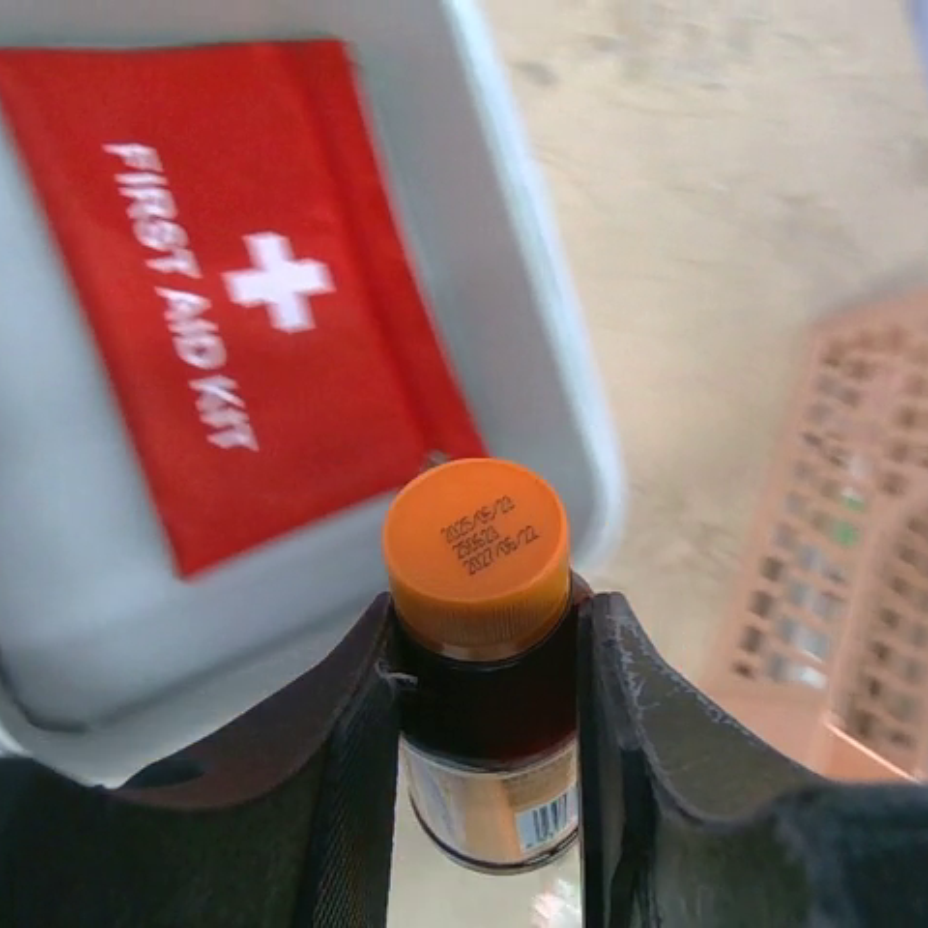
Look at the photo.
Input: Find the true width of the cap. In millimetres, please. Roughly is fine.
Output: 26 mm
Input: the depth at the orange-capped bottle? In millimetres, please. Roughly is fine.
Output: 113 mm
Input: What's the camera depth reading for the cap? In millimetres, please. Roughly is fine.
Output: 120 mm
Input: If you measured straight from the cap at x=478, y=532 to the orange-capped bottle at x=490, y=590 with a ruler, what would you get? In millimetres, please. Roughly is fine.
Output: 10 mm
